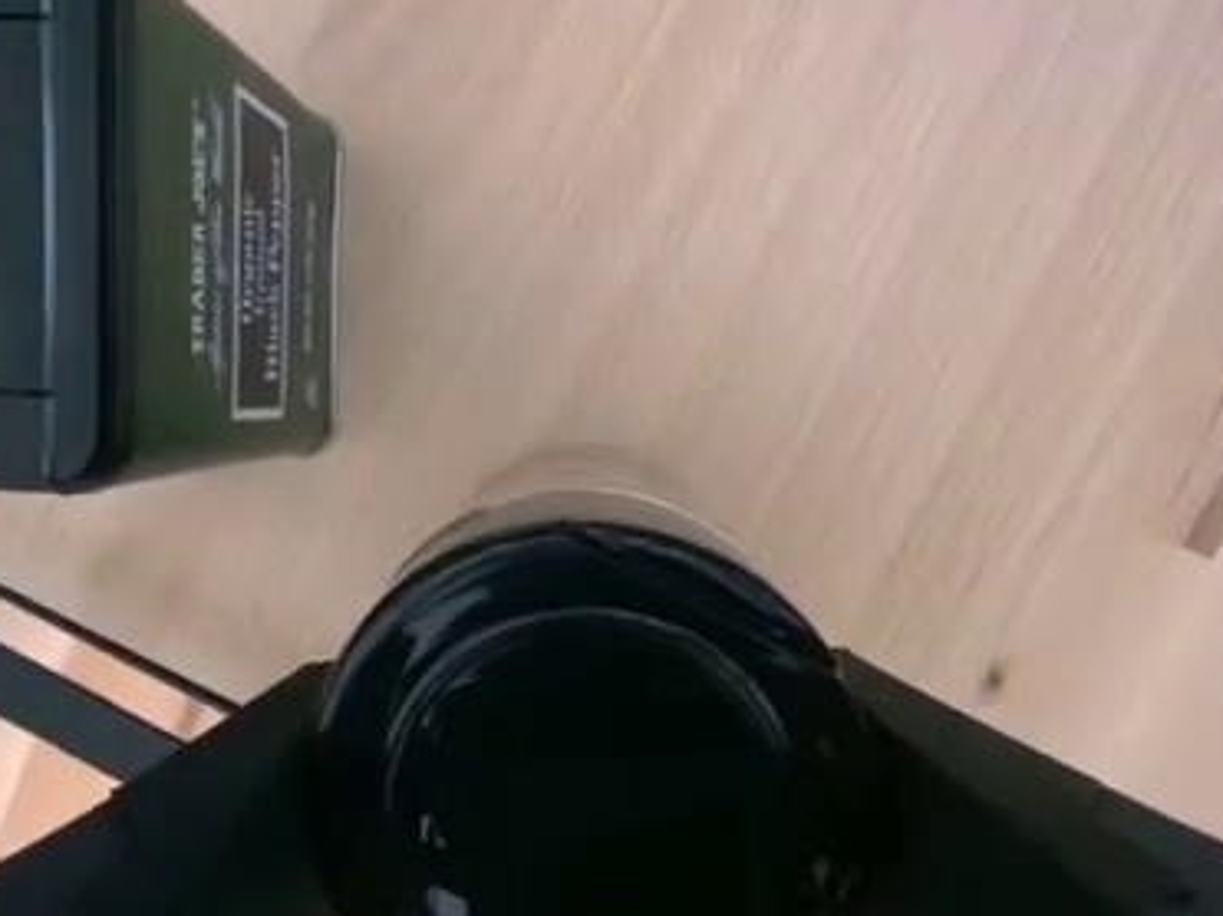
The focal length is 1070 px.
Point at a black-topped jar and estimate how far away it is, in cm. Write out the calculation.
Position in the image: (595, 743)
Opposite edges: (314, 779), (868, 779)
Apparent size = 868 - 314 = 554 px
True size ≈ 4.3 cm
Distance from the camera = focal length · true size / apparent size = 1070 · 4.3 / 554 = 8.3 cm
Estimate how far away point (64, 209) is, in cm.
10.6
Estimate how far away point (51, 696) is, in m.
0.162
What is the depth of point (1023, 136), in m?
0.168
